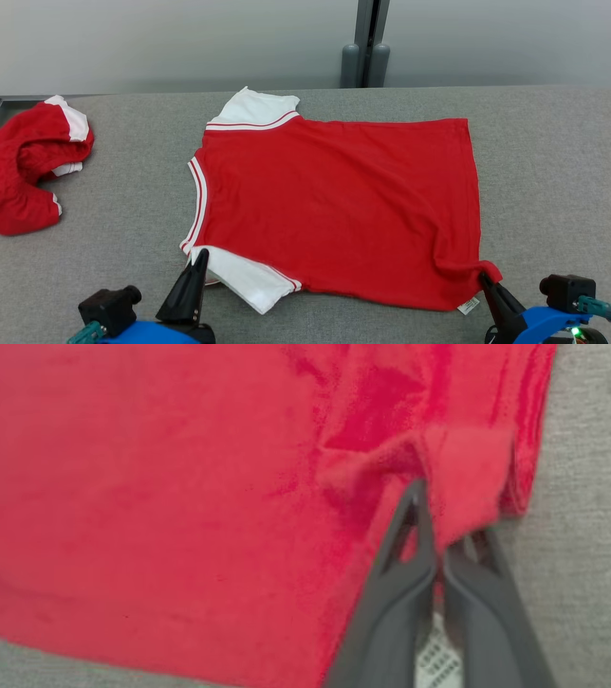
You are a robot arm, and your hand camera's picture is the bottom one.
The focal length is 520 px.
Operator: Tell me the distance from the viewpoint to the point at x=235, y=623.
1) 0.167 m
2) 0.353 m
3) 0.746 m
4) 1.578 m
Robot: 1)
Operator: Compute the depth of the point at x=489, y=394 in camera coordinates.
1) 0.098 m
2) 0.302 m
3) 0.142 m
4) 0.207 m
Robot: 3)
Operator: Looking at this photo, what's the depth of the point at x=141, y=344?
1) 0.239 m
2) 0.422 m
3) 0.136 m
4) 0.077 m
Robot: 1)
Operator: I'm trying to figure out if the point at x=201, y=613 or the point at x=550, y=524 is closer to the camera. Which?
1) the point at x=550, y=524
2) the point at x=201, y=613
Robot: 1)
